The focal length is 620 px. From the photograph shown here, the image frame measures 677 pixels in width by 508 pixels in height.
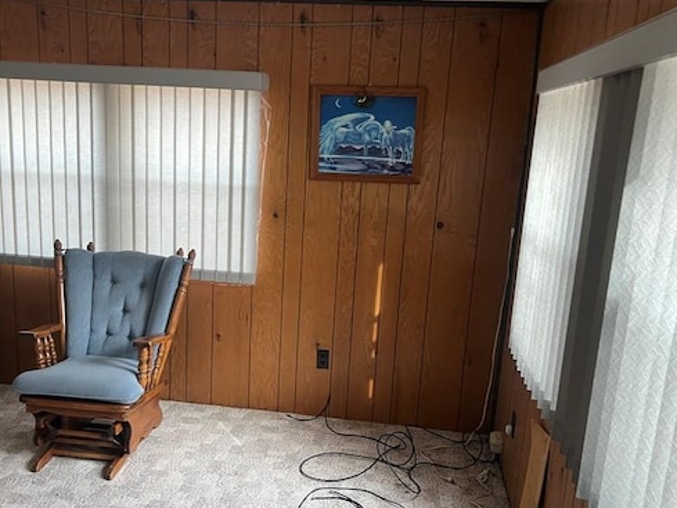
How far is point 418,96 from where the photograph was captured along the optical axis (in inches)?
122

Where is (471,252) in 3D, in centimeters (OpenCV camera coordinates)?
(67, -1, 321)

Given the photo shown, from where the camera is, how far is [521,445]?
259 cm

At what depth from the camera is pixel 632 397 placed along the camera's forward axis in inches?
55.5

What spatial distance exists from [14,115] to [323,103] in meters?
1.66

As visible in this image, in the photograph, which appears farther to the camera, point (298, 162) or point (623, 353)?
point (298, 162)

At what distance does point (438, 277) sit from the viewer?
3246 mm

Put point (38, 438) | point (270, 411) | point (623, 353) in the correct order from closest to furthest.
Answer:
1. point (623, 353)
2. point (38, 438)
3. point (270, 411)

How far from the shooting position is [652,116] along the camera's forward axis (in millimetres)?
1445

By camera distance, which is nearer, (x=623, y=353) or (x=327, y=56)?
(x=623, y=353)

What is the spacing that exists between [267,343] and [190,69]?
149cm

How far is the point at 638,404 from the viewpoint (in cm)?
138

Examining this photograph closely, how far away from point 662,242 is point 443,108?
6.21 feet

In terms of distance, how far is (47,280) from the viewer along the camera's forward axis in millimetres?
3447

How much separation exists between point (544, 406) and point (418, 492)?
870mm

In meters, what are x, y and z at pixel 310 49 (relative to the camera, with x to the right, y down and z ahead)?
(-0.14, -1.02, 3.12)

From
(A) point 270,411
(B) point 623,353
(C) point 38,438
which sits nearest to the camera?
(B) point 623,353

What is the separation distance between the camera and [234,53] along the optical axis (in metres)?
3.15

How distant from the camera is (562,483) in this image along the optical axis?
6.50ft

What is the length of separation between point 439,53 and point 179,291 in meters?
1.71

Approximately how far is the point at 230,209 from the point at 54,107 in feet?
3.53

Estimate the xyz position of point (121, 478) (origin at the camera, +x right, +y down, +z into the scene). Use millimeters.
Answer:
(-954, 984, 2653)

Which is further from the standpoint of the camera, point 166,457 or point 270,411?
point 270,411
